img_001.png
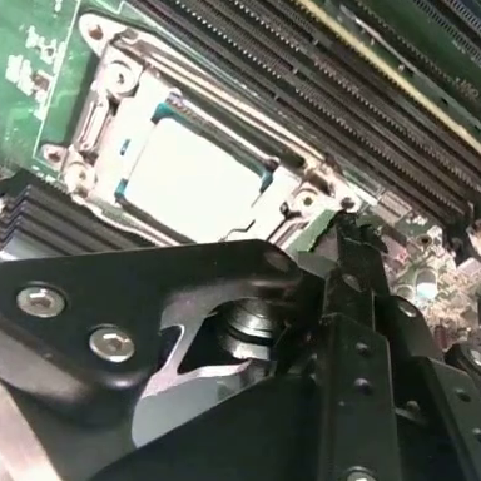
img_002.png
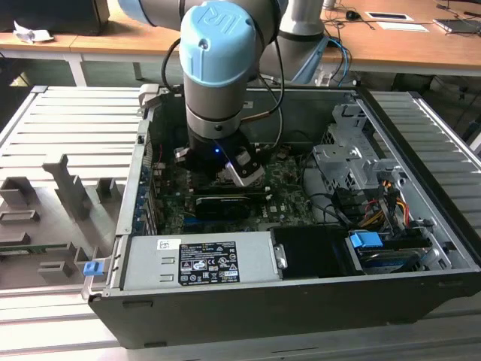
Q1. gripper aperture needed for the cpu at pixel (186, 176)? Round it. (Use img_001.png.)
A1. Approximately 0.04 m.

